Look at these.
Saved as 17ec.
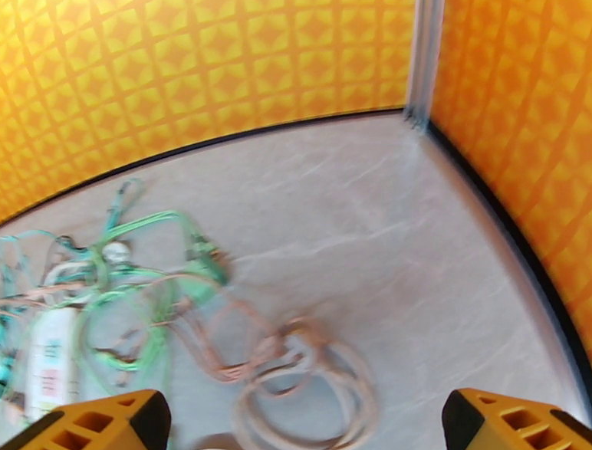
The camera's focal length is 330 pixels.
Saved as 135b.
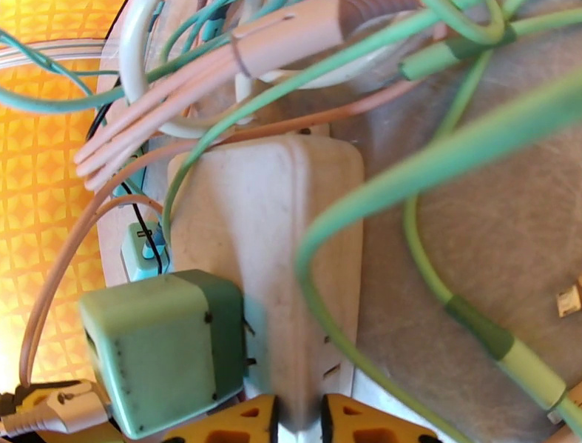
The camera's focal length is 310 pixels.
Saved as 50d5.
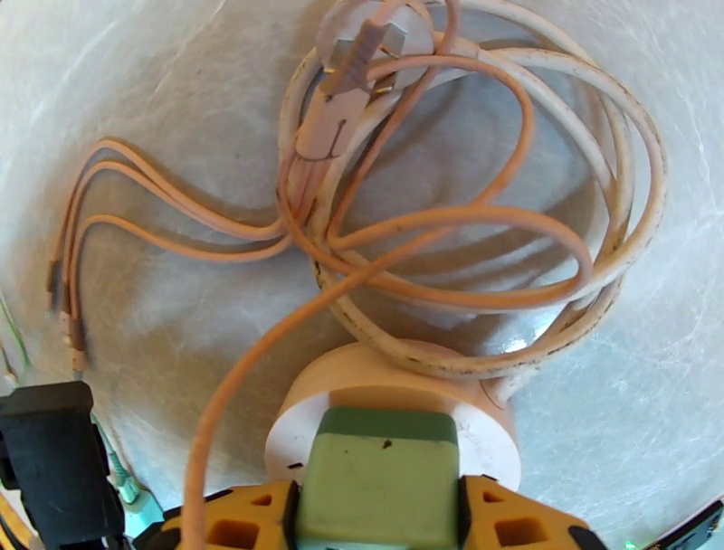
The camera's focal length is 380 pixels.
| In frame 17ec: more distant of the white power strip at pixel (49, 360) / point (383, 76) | point (383, 76) |
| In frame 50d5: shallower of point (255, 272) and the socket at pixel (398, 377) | the socket at pixel (398, 377) |
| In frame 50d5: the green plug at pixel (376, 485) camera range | 0.085 meters |
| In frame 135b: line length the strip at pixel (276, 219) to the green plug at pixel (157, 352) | 0.045 meters |
